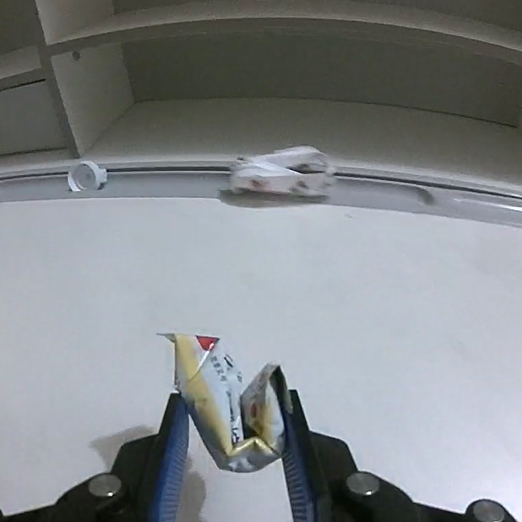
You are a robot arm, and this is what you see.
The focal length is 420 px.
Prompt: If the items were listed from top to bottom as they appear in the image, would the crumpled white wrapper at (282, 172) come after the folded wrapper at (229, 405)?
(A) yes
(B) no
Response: (B)

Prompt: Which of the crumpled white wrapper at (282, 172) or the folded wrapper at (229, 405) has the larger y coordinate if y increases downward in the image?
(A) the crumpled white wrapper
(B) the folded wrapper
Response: (B)

